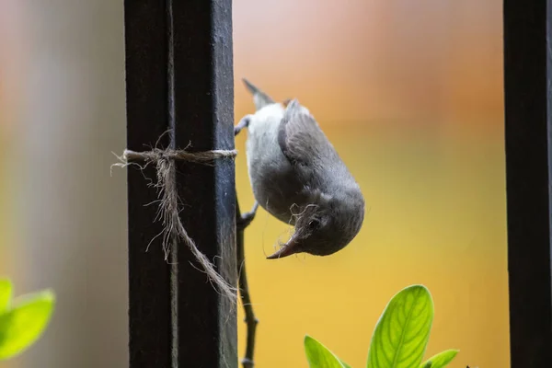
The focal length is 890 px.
The gray bird @ [300, 178] sits 37.1 centimeters from the camera.
